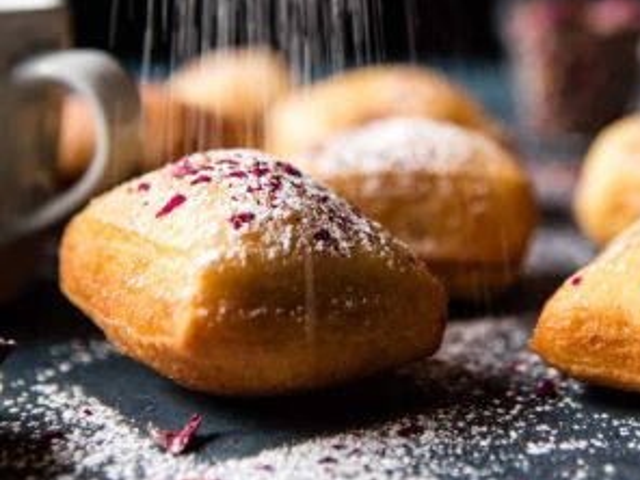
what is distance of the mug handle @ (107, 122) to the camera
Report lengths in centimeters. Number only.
47.8
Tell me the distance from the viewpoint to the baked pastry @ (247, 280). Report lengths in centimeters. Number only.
40.1
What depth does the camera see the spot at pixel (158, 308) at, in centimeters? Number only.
40.6
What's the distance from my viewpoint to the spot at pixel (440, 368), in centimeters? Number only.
44.2
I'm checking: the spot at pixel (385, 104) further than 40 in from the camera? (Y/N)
N
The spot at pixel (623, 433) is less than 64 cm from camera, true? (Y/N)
Y
